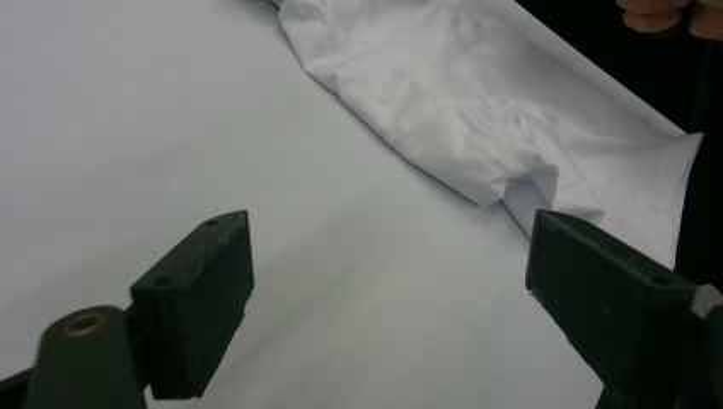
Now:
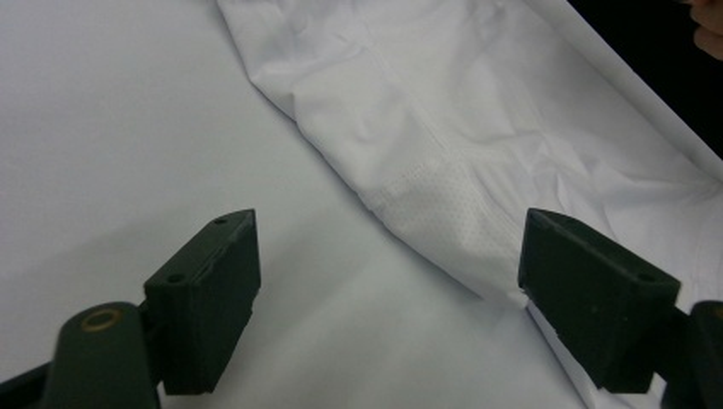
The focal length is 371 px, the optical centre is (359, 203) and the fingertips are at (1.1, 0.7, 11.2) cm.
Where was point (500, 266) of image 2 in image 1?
[481, 166]
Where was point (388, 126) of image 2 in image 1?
[399, 90]
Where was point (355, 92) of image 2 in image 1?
[376, 72]
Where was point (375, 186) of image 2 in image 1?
[394, 127]
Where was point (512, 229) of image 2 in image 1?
[487, 142]
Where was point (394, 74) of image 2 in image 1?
[401, 61]
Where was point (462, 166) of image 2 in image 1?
[451, 109]
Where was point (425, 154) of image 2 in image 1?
[425, 104]
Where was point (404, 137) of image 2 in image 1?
[411, 96]
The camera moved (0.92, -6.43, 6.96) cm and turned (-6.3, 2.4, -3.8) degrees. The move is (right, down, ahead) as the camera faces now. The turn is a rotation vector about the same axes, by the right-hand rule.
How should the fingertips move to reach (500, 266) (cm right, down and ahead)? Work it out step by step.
In image 1: (481, 166)
Lens distortion: small
With the camera's turn undone = (481, 166) rotated by (6.3, -2.4, 3.8) degrees = (469, 133)
Parallax in y = 133 - 266 = -133 px
Pixels from centre = 133 - 203 = -70 px
Depth = (focal length · move down - pixels from centre · move ahead) / parallax = (371 · (-6.43) - (-70) · 6.96) / (-133) = (-2385.53 - (-487.2)) / (-133) = -1898.33 / (-133) = 14.3 cm
Right of the camera = (x - centre x) · depth / focal length = (500 - 359) · 14.3 / 371 = 5.4 cm
Down from the camera = (y - centre y) · depth / focal length = (266 - 203) · 14.3 / 371 = 2.4 cm
Offset = (right, down, depth) - fingertips = (5.4, 2.4, 14.3) - (1.1, 0.7, 11.2) = (4.3, 1.7, 3.1) cm
Between the fingers? no
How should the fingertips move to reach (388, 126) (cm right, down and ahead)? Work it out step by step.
In image 1: (399, 90)
Lens distortion: small
With the camera's turn undone = (399, 90) rotated by (6.3, -2.4, 3.8) degrees = (394, 47)
Parallax in y = 47 - 126 = -79 px
Pixels from centre = 47 - 203 = -156 px
Depth = (focal length · move down - pixels from centre · move ahead) / parallax = (371 · (-6.43) - (-156) · 6.96) / (-79) = (-2385.53 - (-1085.76)) / (-79) = -1299.77 / (-79) = 16.5 cm
Right of the camera = (x - centre x) · depth / focal length = (388 - 359) · 16.5 / 371 = 1.3 cm
Down from the camera = (y - centre y) · depth / focal length = (126 - 203) · 16.5 / 371 = -3.4 cm
Offset = (right, down, depth) - fingertips = (1.3, -3.4, 16.5) - (1.1, 0.7, 11.2) = (0.2, -4.1, 5.3) cm
Between the fingers? no
